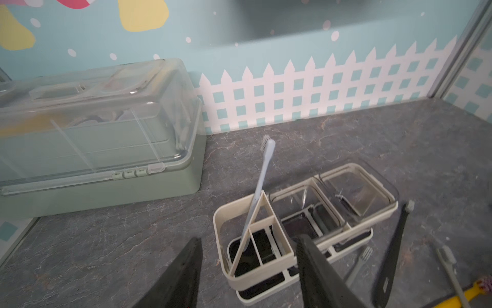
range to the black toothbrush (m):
0.231
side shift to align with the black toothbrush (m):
right by 0.182
